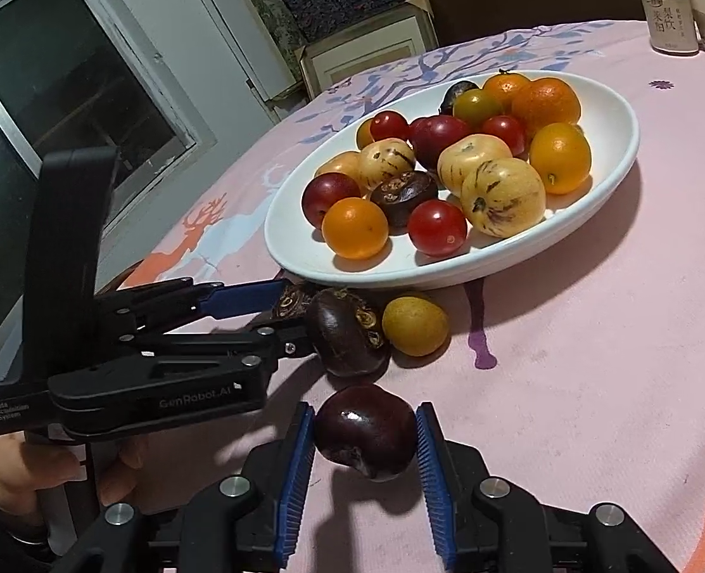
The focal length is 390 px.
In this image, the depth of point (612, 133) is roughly 0.182 meters.
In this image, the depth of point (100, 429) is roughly 0.107 meters.
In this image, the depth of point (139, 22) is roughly 1.070 meters.
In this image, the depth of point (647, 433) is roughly 0.093 meters.
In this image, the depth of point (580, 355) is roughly 0.129 meters.
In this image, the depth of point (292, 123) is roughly 0.604 meters.
